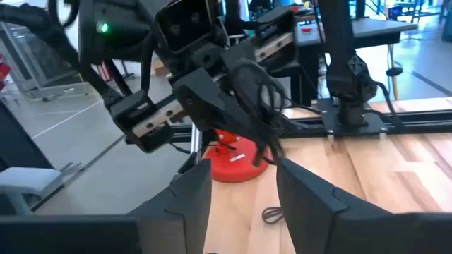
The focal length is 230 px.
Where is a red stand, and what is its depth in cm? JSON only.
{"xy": [234, 169], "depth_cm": 47.1}
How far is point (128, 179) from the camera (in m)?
2.001
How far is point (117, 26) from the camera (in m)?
0.210
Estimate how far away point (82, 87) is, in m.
5.153
